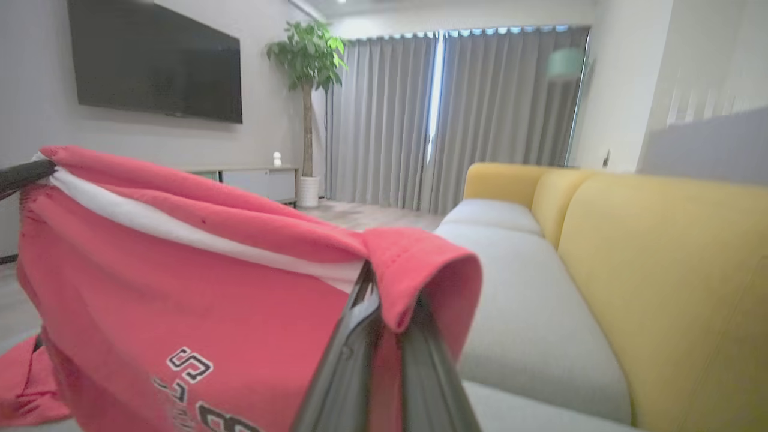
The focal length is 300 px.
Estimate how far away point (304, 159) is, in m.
3.471
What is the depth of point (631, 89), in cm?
160.5
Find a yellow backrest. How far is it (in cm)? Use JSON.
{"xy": [662, 251], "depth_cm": 53.6}
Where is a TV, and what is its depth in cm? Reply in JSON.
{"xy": [156, 60], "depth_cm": 194.7}
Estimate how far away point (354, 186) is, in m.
4.077
